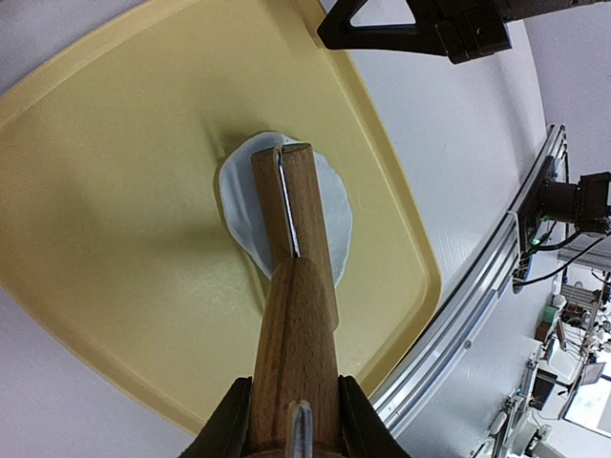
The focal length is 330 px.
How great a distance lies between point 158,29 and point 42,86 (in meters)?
0.06

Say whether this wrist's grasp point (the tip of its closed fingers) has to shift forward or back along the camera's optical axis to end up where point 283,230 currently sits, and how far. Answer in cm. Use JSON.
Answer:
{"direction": "forward", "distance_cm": 4.9}

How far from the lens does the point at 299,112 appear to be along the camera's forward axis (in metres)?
0.18

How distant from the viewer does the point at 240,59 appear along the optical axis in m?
0.16

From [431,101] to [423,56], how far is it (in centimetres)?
4.0

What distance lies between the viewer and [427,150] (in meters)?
0.26

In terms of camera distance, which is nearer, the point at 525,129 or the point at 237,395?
the point at 237,395

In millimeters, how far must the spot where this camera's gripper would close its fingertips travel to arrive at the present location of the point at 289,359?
19

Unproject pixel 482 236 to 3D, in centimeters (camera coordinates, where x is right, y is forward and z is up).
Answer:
(21.9, 34.2, -1.5)

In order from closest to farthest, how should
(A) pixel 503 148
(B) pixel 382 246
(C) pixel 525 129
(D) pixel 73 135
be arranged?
(D) pixel 73 135, (B) pixel 382 246, (A) pixel 503 148, (C) pixel 525 129

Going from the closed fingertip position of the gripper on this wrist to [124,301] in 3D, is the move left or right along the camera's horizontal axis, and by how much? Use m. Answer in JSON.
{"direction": "left", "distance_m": 0.086}

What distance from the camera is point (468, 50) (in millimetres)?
105

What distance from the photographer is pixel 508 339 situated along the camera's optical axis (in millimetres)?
457

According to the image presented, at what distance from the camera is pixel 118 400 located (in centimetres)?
14.5

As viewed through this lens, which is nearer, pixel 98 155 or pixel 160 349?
pixel 98 155

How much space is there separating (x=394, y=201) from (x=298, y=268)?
0.14 m

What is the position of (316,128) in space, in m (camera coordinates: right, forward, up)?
(0.011, 0.189, 0.057)

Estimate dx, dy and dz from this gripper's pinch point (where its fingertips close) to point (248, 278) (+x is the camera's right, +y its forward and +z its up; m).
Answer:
(-0.028, 0.086, 0.021)

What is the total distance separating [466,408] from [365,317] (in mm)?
351

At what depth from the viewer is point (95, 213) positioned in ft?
0.43

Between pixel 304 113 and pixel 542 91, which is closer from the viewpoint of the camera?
pixel 304 113

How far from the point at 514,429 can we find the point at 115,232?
1.06 m

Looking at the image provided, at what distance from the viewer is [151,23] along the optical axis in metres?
0.13

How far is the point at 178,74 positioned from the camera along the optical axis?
140 mm

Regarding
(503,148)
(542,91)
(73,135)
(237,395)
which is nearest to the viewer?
(237,395)

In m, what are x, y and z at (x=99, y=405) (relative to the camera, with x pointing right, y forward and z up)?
(-0.110, 0.139, -0.101)

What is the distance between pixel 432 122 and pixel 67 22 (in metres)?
0.27
